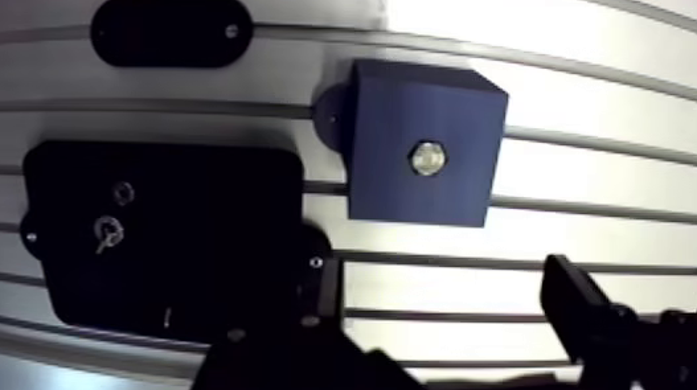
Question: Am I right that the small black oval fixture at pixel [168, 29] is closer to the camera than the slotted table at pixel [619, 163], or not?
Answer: Yes

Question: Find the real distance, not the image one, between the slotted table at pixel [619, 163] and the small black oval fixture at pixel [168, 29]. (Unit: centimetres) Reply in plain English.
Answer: roughly 31.5 cm

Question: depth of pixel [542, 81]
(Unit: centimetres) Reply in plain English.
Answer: About 30.4 cm.

